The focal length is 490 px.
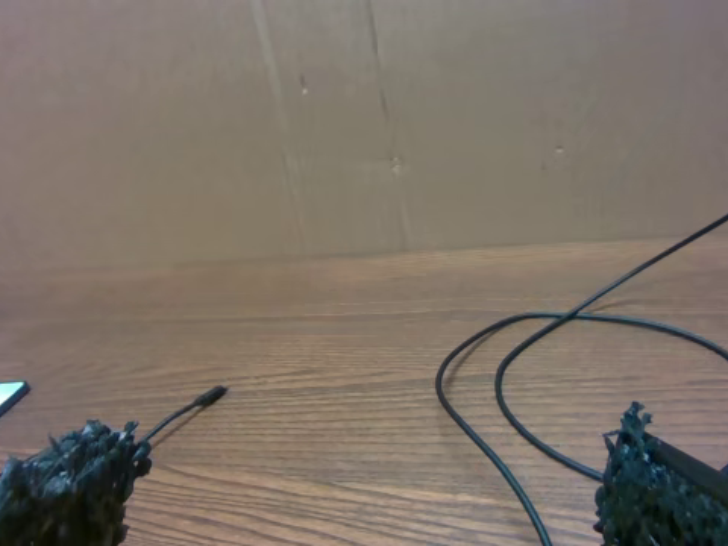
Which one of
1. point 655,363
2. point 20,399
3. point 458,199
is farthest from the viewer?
point 458,199

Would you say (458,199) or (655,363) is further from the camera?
(458,199)

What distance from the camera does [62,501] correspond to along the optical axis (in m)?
0.075

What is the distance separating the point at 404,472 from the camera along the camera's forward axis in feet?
1.071

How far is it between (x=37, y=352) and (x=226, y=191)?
309 millimetres

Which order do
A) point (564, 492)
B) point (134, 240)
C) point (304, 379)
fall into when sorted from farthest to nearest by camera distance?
point (134, 240) > point (304, 379) > point (564, 492)

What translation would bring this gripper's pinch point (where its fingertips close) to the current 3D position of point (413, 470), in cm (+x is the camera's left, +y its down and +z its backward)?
(-3.1, 9.7, -23.2)

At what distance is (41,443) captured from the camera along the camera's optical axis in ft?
1.412

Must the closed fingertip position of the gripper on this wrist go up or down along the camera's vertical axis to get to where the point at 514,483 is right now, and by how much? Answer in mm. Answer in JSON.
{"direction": "down", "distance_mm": 86}

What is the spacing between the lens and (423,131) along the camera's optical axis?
0.589 metres

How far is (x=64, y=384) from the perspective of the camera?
0.514 meters

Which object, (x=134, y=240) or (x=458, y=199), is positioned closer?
(x=458, y=199)

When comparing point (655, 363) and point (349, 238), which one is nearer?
point (655, 363)

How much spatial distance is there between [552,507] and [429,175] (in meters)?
0.418

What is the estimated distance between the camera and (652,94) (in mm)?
503

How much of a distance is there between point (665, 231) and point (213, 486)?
21.12 inches

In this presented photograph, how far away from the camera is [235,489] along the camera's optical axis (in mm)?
343

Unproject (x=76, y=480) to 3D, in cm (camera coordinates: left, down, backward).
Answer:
(4.5, 3.3, -7.8)

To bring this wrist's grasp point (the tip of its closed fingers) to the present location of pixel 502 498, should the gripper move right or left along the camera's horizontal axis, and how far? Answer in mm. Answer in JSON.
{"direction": "right", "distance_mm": 82}

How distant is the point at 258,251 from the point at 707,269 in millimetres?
559

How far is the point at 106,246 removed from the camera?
0.816m

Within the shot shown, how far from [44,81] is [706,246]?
889 mm

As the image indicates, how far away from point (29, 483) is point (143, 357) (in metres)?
0.510

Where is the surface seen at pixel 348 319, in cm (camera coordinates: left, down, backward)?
(1.7, 4.9, -52.8)

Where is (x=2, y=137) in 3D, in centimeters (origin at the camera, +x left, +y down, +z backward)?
(57.1, -21.5, -78.0)

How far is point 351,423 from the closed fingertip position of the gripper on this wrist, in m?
0.296

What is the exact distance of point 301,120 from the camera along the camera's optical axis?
0.628 meters
